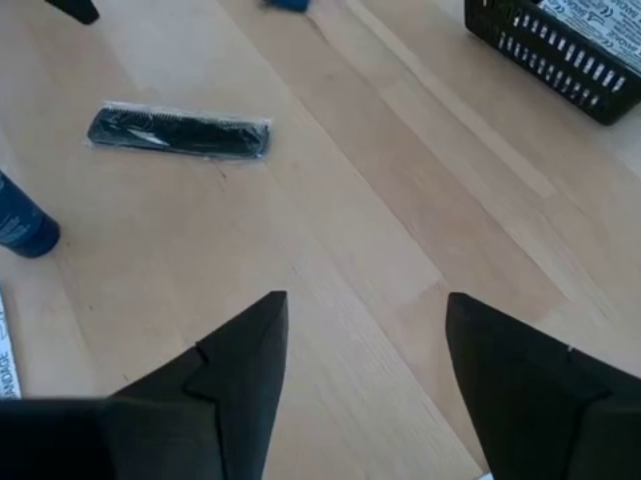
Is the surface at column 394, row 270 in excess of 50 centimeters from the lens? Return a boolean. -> False
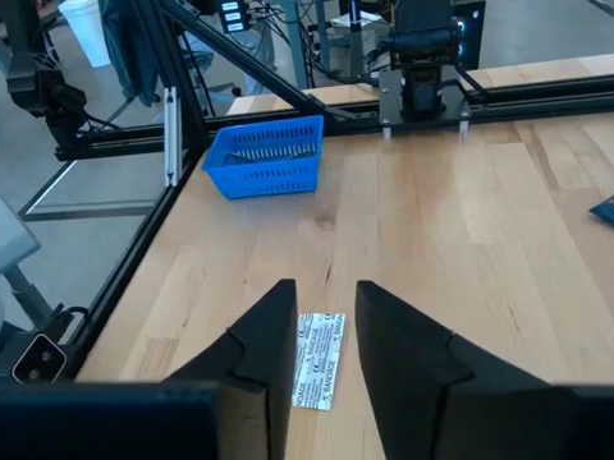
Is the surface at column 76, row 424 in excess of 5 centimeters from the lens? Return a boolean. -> False
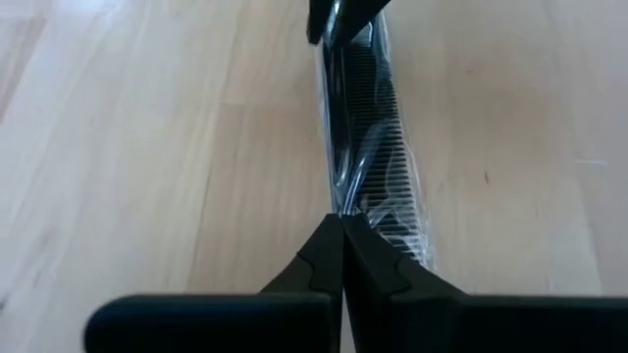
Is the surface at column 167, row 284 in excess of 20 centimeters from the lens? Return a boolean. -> False
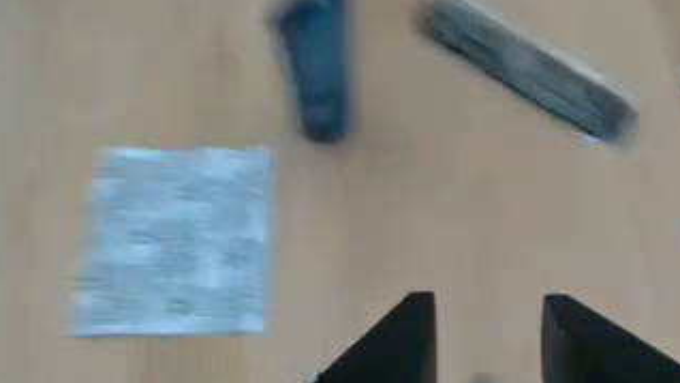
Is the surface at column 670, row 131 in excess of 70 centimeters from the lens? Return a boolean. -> False
